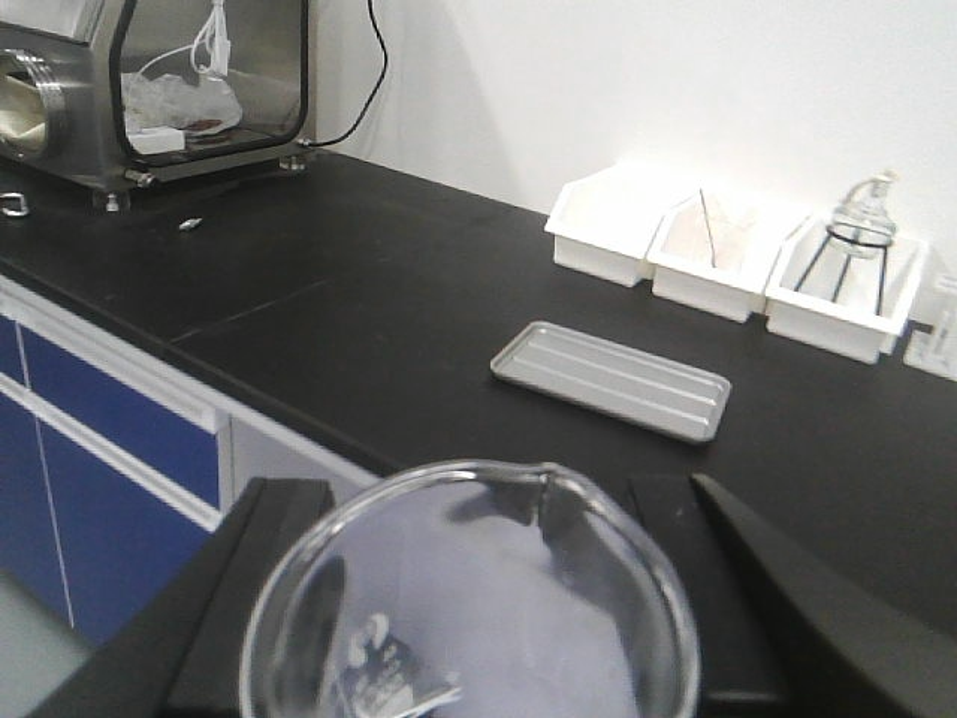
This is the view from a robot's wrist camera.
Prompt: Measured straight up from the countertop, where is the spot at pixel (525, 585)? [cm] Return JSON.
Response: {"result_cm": 32}

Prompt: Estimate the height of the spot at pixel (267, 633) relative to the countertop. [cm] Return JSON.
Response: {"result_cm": 32}

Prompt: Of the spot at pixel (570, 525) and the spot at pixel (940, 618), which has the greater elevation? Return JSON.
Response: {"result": "spot at pixel (570, 525)"}

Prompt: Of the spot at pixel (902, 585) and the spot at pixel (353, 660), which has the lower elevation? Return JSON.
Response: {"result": "spot at pixel (902, 585)"}

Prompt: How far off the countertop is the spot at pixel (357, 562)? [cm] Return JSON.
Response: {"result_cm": 32}

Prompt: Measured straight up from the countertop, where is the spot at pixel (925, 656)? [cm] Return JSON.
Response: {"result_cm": 34}

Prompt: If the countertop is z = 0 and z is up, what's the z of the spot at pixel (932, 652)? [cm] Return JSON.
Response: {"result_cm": 34}

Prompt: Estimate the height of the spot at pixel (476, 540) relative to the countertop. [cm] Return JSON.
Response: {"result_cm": 32}

